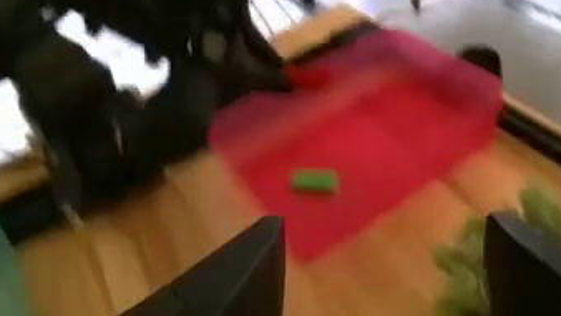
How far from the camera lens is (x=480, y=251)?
11.73 inches

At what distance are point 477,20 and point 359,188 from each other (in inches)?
86.36

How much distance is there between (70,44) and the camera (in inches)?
20.98

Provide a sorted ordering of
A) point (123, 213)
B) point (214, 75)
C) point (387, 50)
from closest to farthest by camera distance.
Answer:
1. point (214, 75)
2. point (123, 213)
3. point (387, 50)

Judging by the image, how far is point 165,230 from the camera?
55.6 cm

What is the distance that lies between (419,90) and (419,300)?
281 mm

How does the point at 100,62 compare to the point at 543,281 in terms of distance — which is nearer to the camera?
the point at 543,281

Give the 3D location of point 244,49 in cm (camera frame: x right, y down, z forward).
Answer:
(-2.2, -7.0, 35.1)

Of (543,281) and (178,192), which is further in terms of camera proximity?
(178,192)

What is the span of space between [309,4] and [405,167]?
2611 millimetres

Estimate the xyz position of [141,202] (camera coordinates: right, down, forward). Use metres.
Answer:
(-0.146, 0.047, 0.599)

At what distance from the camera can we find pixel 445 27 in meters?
2.468

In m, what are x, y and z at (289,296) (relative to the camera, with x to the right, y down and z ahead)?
(0.009, 0.116, 0.456)

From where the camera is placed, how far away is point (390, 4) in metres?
2.764

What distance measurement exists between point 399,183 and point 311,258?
0.376 feet

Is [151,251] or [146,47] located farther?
[151,251]

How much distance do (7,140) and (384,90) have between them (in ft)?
1.647

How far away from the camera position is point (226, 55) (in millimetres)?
339

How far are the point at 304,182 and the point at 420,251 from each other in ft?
0.481

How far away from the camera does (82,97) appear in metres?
0.544

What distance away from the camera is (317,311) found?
1.436 feet

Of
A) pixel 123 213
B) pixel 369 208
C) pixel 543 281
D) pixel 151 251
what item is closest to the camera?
pixel 543 281

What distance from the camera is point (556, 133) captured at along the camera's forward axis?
0.499 m
